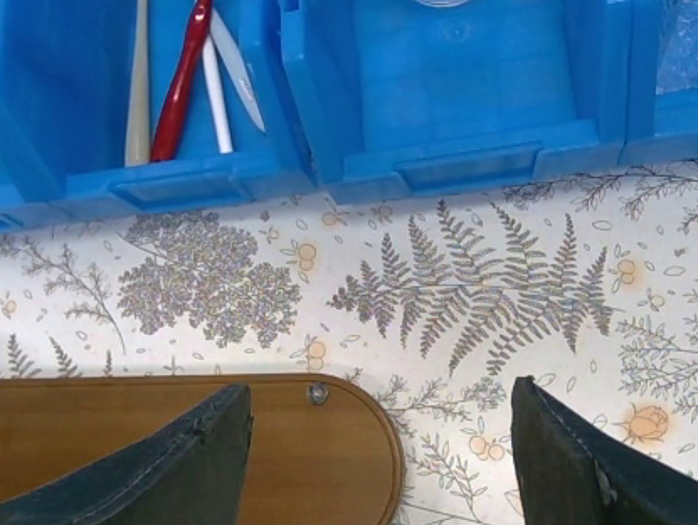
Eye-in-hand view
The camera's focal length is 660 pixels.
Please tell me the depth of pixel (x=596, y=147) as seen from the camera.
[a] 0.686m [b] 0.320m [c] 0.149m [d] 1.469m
b
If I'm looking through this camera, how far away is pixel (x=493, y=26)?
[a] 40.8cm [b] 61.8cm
a
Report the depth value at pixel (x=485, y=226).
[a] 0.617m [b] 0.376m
b
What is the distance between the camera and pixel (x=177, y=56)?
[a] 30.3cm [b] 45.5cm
b
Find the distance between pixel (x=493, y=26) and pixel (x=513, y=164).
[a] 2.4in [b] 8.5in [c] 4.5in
c
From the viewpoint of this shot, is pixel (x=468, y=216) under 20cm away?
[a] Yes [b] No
b
